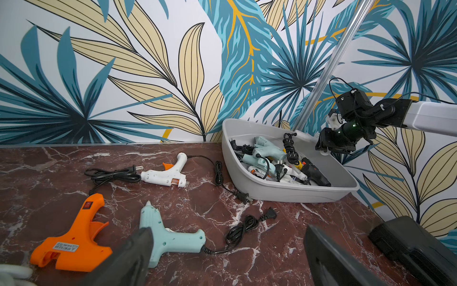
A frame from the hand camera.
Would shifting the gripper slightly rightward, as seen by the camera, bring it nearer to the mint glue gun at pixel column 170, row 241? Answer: no
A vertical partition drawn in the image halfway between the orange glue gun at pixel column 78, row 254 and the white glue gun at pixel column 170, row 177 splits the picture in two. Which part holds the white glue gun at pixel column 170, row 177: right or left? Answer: right
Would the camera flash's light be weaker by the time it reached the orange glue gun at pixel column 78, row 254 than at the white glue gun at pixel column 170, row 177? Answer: no
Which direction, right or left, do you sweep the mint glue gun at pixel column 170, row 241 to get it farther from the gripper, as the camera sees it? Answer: left
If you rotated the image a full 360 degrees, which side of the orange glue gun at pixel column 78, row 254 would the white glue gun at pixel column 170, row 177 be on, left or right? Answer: right
